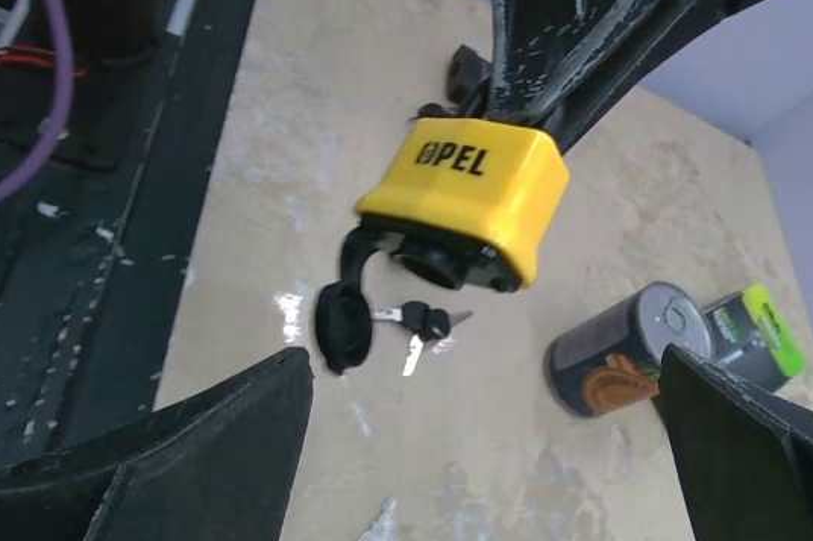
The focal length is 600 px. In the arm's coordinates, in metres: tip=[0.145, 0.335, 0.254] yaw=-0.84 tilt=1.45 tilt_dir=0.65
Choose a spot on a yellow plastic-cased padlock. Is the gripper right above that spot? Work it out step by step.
Yellow plastic-cased padlock: pixel (464, 205)
Where the gripper would land: (249, 515)
Gap right in the image ≈ -0.019 m (measured parallel to the ground, though from here the point appears right of the landing spot)
Gap up in the image ≈ 0.027 m
Image right, in the arm's axes = (cos(yaw), sin(yaw)) = (cos(-0.84), sin(-0.84)) = (0.667, -0.745)
Image up, in the arm's axes = (-sin(yaw), cos(yaw)) = (0.745, 0.667)
Move = gap right × image right + gap up × image up = -0.019 × (0.667, -0.745) + 0.027 × (0.745, 0.667) = (0.007, 0.032) m
Target = tip + move = (0.145, 0.335) + (0.007, 0.032) = (0.152, 0.367) m
Length of the move = √(0.007² + 0.032²) = 0.033 m
Lined up (within 0.02 m)? 0.033 ≥ 0.02, so no
